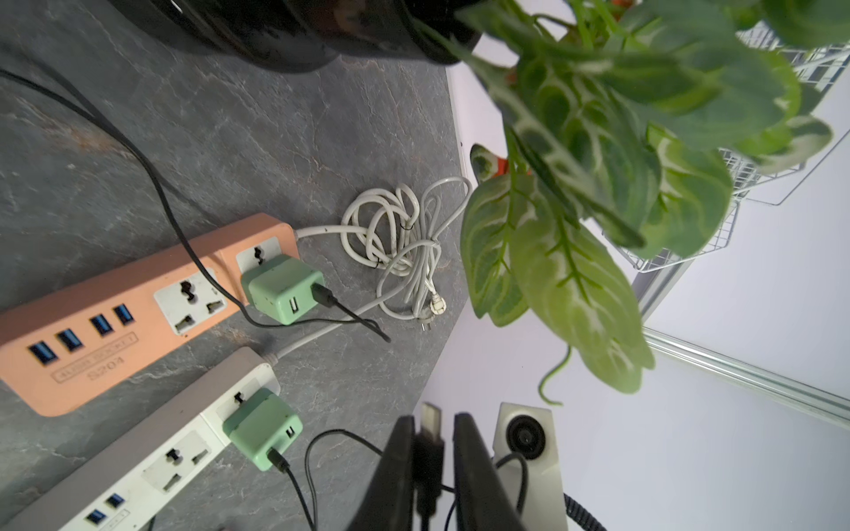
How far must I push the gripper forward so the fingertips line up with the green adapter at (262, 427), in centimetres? Estimated 9.3 centimetres.
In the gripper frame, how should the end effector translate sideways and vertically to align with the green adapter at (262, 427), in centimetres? You'd move 13.2 centimetres to the left and 12.9 centimetres down.
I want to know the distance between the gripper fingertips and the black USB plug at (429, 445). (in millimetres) Looks like 19 millimetres.
